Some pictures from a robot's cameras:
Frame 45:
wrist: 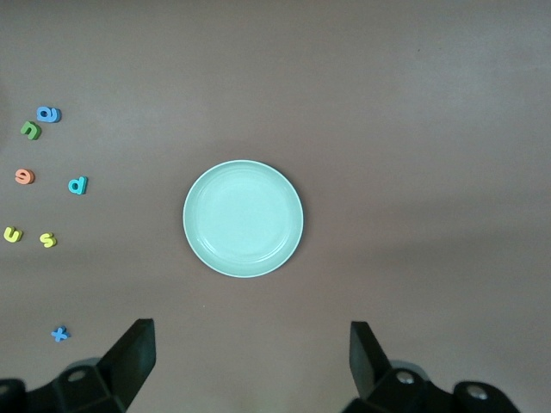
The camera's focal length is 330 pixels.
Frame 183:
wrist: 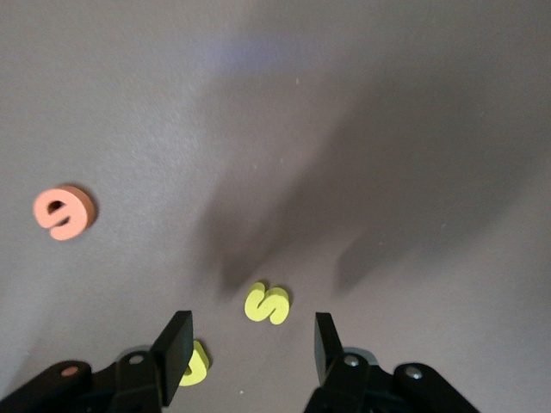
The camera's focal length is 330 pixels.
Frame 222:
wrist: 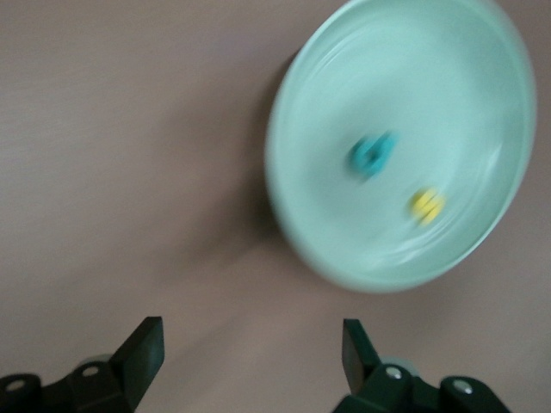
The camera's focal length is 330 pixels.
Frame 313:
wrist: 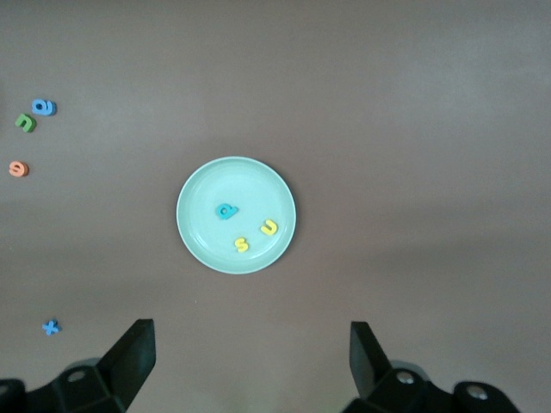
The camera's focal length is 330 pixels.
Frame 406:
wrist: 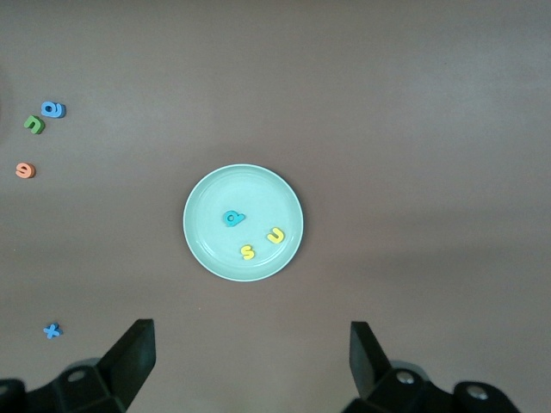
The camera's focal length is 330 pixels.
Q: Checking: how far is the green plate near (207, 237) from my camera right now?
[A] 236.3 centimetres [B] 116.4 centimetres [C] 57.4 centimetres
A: [C] 57.4 centimetres
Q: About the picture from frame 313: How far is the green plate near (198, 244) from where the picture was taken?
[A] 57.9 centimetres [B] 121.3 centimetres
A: [A] 57.9 centimetres
